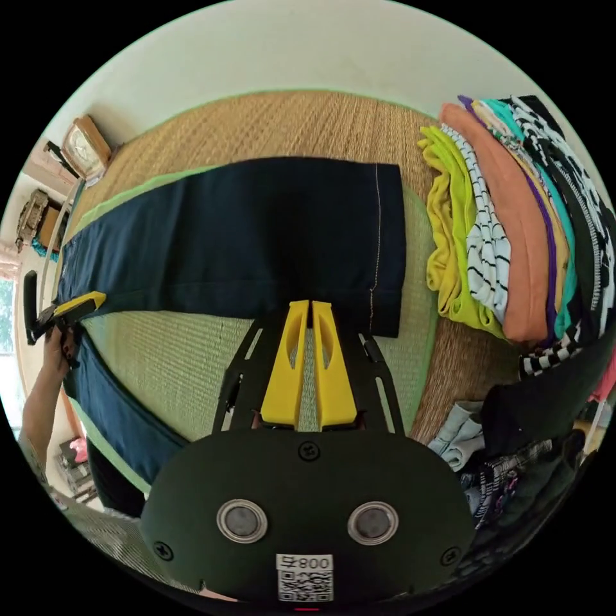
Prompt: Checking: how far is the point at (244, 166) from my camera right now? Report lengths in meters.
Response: 0.167 m

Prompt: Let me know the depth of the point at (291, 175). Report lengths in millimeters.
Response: 162 mm

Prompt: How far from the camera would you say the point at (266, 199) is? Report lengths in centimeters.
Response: 16.1 cm

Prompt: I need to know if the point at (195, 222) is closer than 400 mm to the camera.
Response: yes

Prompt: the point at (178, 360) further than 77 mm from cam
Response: yes

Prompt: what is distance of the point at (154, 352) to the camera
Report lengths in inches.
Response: 6.5 in

